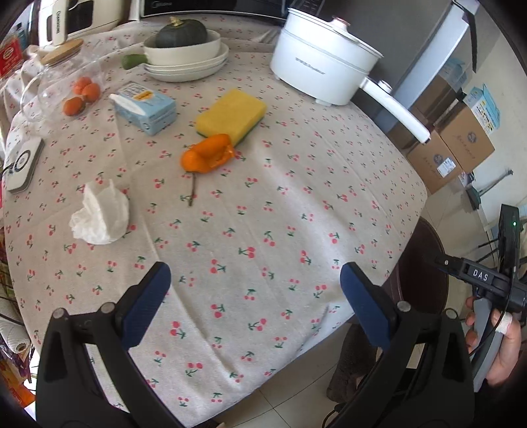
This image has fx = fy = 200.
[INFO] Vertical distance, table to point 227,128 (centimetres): 2.8
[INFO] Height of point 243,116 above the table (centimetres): 3.3
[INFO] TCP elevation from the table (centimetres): 6.9
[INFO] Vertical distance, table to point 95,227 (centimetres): 3.1
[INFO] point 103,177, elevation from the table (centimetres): 0.0
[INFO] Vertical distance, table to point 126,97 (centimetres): 3.7
